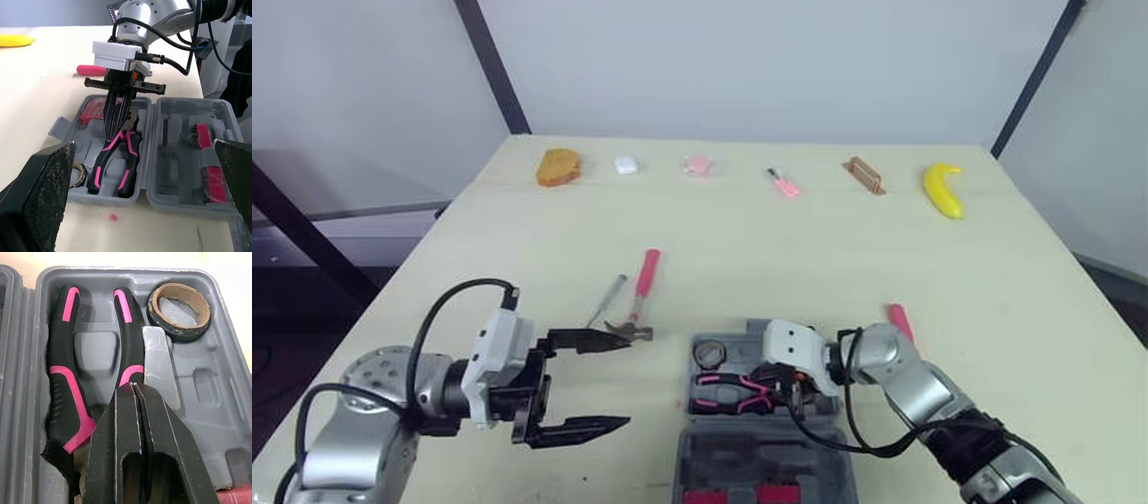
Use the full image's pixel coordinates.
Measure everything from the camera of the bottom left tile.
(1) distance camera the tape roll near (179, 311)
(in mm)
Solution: 140
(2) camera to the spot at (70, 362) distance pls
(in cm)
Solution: 10.2
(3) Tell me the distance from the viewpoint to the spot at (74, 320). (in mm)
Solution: 117
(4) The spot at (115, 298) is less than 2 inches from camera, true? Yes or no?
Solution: No.
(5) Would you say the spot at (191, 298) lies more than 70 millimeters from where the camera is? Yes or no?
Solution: Yes.
